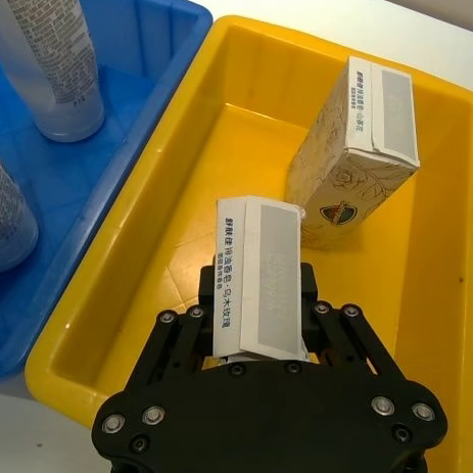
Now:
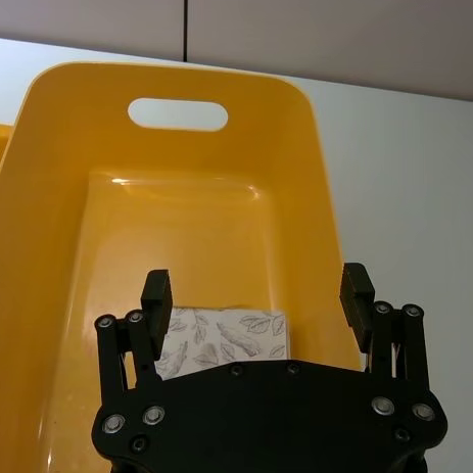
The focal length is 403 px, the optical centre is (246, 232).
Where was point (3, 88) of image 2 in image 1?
[354, 40]
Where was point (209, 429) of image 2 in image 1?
on the gripper
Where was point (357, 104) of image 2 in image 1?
out of view
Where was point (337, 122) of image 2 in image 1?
out of view
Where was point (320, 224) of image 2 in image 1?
out of view
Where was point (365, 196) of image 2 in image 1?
out of view
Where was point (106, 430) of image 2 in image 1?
on the gripper
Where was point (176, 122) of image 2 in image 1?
out of view
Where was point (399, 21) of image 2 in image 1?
out of view
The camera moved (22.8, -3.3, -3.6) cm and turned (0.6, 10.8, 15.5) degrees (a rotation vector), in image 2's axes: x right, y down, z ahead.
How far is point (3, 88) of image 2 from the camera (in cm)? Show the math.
In image 1: (354, 40)
Lens distortion: small
Corrected for the turn = (354, 40) rotated by (-0.6, -10.8, -15.5) degrees = (224, 38)
Shift in x = 224 - 3 = 221 px
Pixels from centre = 224 - 246 = -22 px
Depth = (focal length · move right - pixels from centre · move ahead) / shift = (403 · 22.8 - (-22) · (-3.6)) / 221 = (9188.4 - 79.2) / 221 = 9109.2 / 221 = 41.2 cm
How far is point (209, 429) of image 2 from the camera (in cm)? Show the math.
In image 1: it moves with the camera, so can't triangulate
Depth ≈ 10.4 cm
